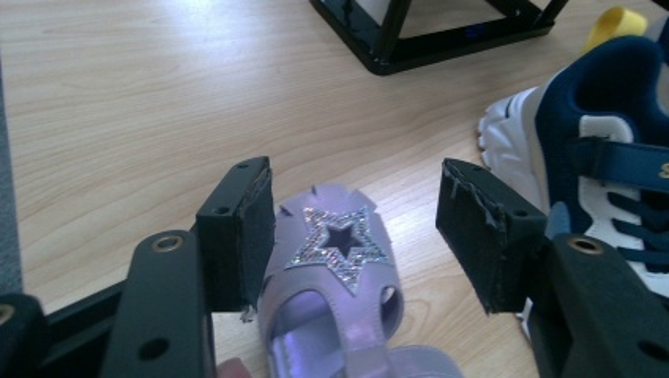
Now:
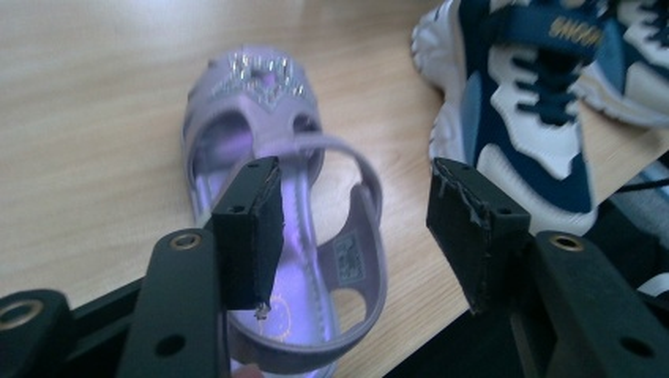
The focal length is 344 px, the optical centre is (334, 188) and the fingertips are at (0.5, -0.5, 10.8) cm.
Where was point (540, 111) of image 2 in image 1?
[646, 260]
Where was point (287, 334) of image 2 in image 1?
out of view
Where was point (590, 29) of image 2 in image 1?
out of view
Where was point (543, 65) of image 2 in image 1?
[648, 206]
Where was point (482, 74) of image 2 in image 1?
[569, 205]
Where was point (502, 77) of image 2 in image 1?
[597, 213]
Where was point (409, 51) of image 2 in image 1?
[476, 144]
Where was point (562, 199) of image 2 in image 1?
out of view
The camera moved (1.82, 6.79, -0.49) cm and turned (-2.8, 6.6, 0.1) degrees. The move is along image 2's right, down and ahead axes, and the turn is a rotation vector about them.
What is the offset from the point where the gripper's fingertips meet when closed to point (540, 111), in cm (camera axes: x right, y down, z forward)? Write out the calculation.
Match in image 1: (646, 260)
Lens distortion: small
With the camera's turn undone = (646, 260) rotated by (2.8, -6.6, -0.1) degrees = (578, 237)
Disparity in y = 237 − 111 = 126 px
Pixels from centre = 237 − 188 = 49 px
Depth = (focal length × move down − pixels from centre × move ahead) / disparity = (344 × 6.79 − 49 × (-0.49)) / 126 = (2335.76 − (-24.01)) / 126 = 2359.77 / 126 = 18.7 cm
Right of the camera ≈ 11.3 cm
Down from the camera ≈ -4.3 cm
From the fingertips = (right, down, depth) − fingertips = (11.3, -4.3, 18.7) − (0.5, -0.5, 10.8) = (10.8, -3.8, 7.9) cm
Between the fingers? no
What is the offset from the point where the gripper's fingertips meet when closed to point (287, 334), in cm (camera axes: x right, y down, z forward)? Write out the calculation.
Match in image 1: out of view, so can't triangulate
Estimated depth ≈ 14.6 cm
Right of the camera = (x − centre x) × depth / focal length = (287 − 334) × 14.6 / 344 = -2.0 cm
Down from the camera = (y − centre y) × depth / focal length = (334 − 188) × 14.6 / 344 = 6.2 cm
From the fingertips = (right, down, depth) − fingertips = (-2.0, 6.2, 14.6) − (0.5, -0.5, 10.8) = (-2.5, 6.7, 3.8) cm
Between the fingers? no
